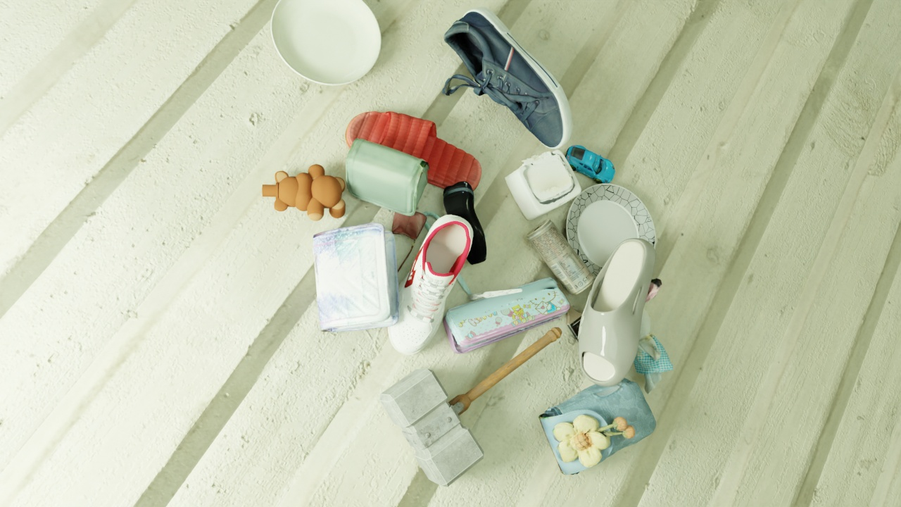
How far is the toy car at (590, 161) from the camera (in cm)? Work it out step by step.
Opposite edges: (566, 152), (613, 176)
True size parallel to the image plane ≈ 10.0 cm
Apparent size = √((613 − 566)² + (176 − 152)²) = 53 px
Focal length ≈ 650 px
Distance from the camera = focal length × true size / apparent size = 650 × 10.0 / 53 = 122.6 cm
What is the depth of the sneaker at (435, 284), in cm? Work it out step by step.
Opposite edges: (457, 215), (401, 353)
True size parallel to the image plane ≈ 23.3 cm
Apparent size = √((457 − 401)² + (353 − 215)²) = 149 px
Distance from the camera = focal length × true size / apparent size = 650 × 23.3 / 149 = 101.6 cm
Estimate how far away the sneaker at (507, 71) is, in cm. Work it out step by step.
Opposite edges: (443, 39), (568, 103)
True size parallel to the image plane ≈ 24.8 cm
Apparent size = √((568 − 443)² + (103 − 39)²) = 140 px
Distance from the camera = focal length × true size / apparent size = 650 × 24.8 / 140 = 115.1 cm
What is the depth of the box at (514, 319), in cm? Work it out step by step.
Opposite edges: (447, 335), (562, 292)
True size parallel to the image plane ≈ 20.8 cm
Apparent size = √((562 − 447)² + (335 − 292)²) = 123 px
Distance from the camera = focal length × true size / apparent size = 650 × 20.8 / 123 = 109.9 cm
